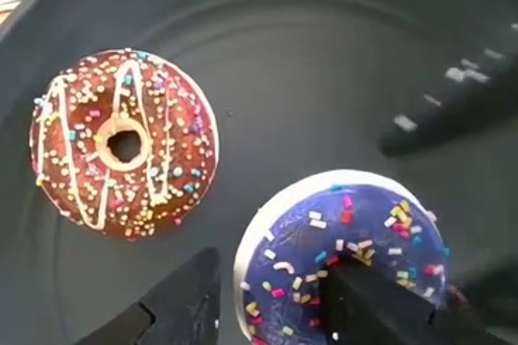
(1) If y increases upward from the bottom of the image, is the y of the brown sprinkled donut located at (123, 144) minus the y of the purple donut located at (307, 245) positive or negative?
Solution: positive
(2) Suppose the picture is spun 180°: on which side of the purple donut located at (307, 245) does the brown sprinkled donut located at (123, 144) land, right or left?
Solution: right
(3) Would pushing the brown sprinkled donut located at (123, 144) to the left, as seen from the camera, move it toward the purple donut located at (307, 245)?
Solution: no
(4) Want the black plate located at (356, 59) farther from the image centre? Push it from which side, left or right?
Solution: left
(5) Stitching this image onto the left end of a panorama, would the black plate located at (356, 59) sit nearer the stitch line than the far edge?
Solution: yes
